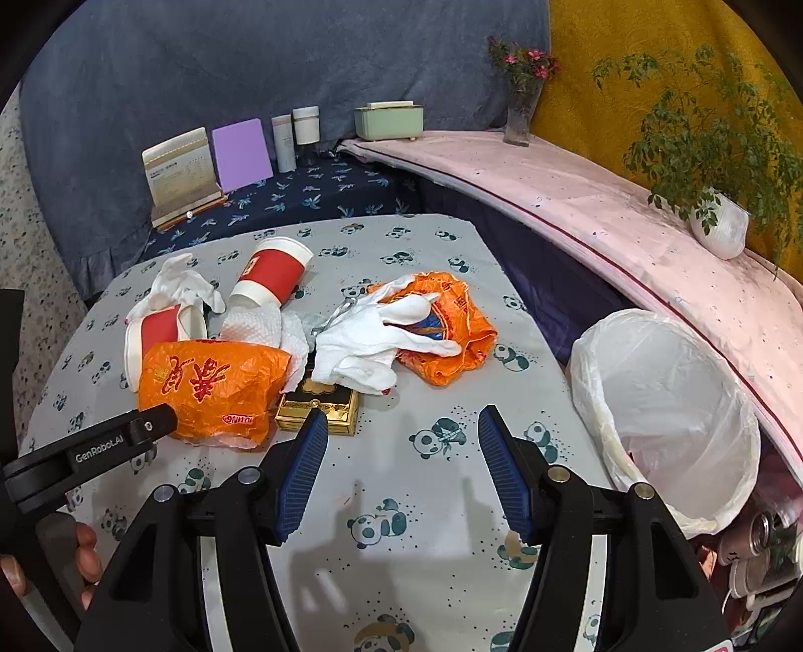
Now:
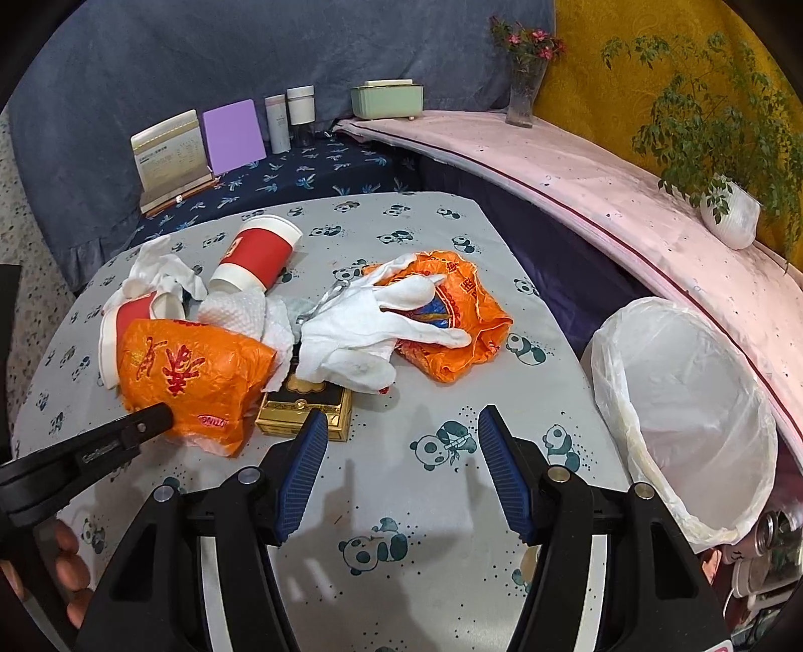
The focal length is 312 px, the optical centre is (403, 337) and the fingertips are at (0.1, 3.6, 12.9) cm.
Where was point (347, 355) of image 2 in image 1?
[355, 362]
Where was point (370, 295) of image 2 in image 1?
[374, 312]
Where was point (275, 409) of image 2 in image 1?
[292, 407]
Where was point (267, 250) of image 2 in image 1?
[282, 269]
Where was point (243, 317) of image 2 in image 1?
[262, 330]
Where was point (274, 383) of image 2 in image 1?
[291, 385]
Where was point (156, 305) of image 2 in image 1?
[181, 316]
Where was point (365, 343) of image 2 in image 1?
[371, 352]
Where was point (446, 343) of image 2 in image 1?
[440, 352]
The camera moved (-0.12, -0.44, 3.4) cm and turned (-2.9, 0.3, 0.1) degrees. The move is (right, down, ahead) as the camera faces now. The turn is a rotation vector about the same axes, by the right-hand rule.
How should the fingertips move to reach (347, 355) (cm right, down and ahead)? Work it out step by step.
In image 1: (355, 362)
Lens distortion: small
Without the rotation = (355, 362) rotated by (2.9, -0.3, -0.1) degrees = (353, 346)
Disparity in y = 346 - 355 = -9 px, too small to triangulate
Depth by eye ≈ 17.1 cm
Right of the camera = (x - centre x) × depth / focal length = (347 - 403) × 17.1 / 312 = -3.1 cm
Down from the camera = (y - centre y) × depth / focal length = (355 - 337) × 17.1 / 312 = 1.0 cm
Offset = (right, down, depth) - fingertips = (-3.1, 1.0, 17.1) - (0.1, 3.6, 12.9) = (-3.2, -2.6, 4.2) cm
Between the fingers? no
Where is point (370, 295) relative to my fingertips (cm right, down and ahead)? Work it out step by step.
In image 1: (374, 312)
Lens distortion: small
Without the rotation = (374, 312) rotated by (2.9, -0.3, -0.1) degrees = (372, 296)
Disparity in x = 372 - 370 = 2 px, too small to triangulate
Depth by eye ≈ 20.0 cm
Right of the camera = (x - centre x) × depth / focal length = (370 - 403) × 20.0 / 312 = -2.1 cm
Down from the camera = (y - centre y) × depth / focal length = (295 - 337) × 20.0 / 312 = -2.7 cm
Offset = (right, down, depth) - fingertips = (-2.1, -2.7, 20.0) - (0.1, 3.6, 12.9) = (-2.2, -6.3, 7.1) cm
Between the fingers? no
